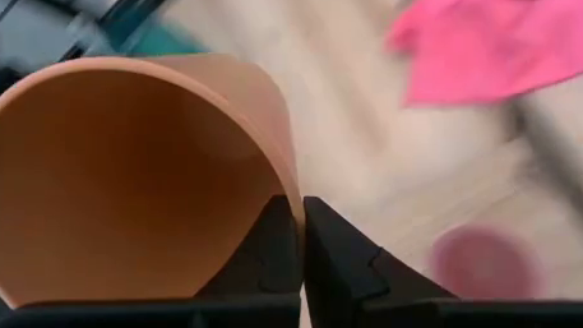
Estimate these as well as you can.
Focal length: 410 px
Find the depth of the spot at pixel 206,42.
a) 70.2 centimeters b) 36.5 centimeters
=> a)
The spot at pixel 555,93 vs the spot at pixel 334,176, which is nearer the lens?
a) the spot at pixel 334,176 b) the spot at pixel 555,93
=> b)
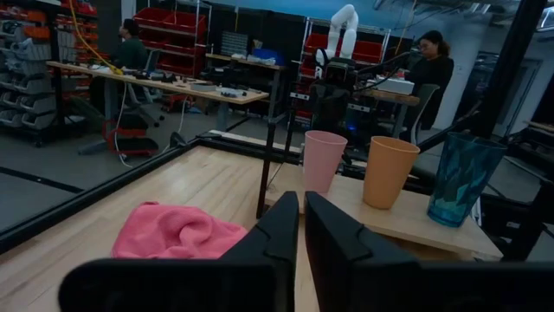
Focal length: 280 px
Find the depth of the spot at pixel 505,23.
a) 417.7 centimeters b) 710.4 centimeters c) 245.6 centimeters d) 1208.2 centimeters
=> a)
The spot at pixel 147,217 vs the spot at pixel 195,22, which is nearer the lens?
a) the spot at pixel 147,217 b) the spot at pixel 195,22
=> a)
